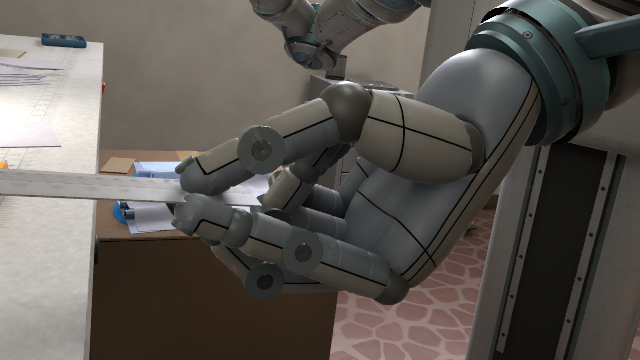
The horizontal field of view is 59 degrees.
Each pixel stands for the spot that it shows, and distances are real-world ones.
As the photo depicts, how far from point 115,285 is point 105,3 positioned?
1559 mm

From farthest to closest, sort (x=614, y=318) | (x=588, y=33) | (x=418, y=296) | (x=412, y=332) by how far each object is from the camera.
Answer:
(x=418, y=296) → (x=412, y=332) → (x=614, y=318) → (x=588, y=33)

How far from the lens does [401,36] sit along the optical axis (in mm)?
2505

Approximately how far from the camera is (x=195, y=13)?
219.0 cm

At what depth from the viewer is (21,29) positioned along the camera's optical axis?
201.2 centimetres

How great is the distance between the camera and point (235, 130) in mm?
2382

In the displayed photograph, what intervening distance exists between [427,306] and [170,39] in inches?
53.73

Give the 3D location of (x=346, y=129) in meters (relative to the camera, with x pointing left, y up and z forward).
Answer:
(-0.009, 0.018, 0.200)

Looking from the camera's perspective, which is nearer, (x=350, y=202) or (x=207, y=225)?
(x=207, y=225)

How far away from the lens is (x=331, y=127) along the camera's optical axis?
0.653 ft

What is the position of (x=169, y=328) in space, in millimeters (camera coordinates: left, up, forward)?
(231, -228, 875)

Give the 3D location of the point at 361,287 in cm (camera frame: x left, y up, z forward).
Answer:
(-1.5, -4.0, 21.2)

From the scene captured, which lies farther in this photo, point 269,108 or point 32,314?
point 269,108

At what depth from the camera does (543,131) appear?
234mm

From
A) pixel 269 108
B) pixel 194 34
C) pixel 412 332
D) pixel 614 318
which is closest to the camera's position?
pixel 614 318

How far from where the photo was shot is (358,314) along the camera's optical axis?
1.754 m

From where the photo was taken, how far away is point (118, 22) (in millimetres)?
2110

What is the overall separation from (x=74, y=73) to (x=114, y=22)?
4.930 feet

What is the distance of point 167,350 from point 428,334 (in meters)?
0.994

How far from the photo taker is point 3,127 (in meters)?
0.430

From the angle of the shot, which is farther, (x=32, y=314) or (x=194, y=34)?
(x=194, y=34)

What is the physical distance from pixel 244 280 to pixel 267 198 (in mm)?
36

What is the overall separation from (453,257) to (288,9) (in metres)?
1.629
